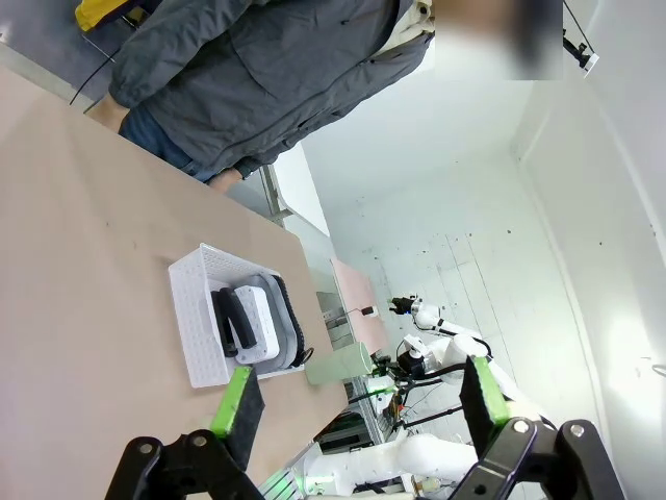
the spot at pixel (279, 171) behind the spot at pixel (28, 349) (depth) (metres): 1.25
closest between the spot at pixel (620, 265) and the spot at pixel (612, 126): spot at pixel (612, 126)
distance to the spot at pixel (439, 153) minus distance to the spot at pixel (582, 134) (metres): 1.32
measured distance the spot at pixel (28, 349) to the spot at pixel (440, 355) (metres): 1.14
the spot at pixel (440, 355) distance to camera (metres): 1.18
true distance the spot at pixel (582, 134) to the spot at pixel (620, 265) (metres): 1.05
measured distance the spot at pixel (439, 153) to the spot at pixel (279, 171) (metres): 2.61
